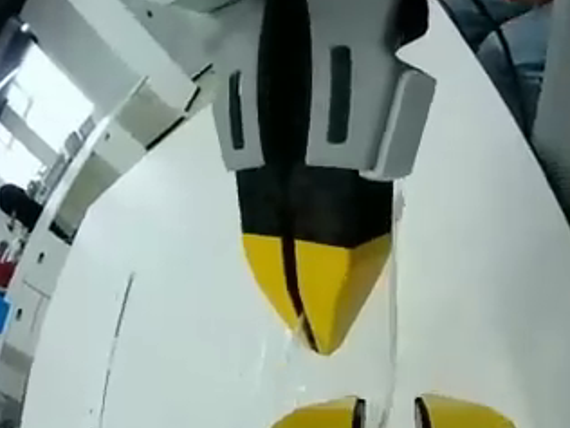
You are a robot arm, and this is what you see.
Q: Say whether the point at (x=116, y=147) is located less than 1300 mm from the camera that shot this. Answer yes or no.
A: no
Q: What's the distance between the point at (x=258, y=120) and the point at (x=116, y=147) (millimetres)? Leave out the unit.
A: 3356
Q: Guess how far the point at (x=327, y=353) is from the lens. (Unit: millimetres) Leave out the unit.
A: 123
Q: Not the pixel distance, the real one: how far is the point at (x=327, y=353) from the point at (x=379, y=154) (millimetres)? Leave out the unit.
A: 69
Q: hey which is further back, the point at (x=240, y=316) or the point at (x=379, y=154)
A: point at (x=240, y=316)
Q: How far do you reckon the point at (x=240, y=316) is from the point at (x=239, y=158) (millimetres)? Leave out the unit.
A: 269
